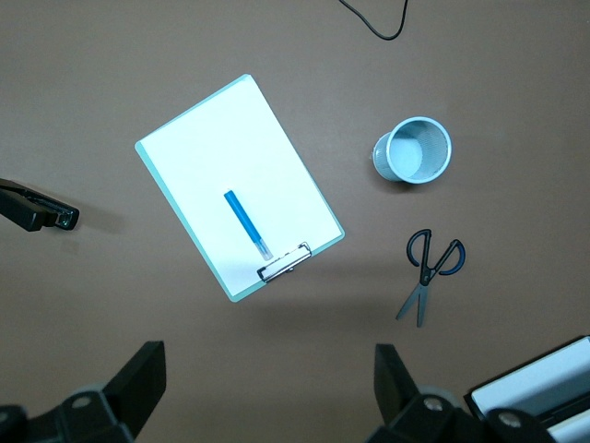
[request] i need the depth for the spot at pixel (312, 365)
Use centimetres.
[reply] 60.4 centimetres
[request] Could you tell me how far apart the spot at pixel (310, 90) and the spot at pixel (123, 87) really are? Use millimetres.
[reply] 304 millimetres
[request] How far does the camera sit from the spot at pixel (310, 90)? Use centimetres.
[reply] 57.3 centimetres
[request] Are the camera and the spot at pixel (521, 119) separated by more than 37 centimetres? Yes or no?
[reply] yes
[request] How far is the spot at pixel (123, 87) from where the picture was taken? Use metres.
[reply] 0.576 metres
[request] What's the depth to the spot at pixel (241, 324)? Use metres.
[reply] 0.601 metres
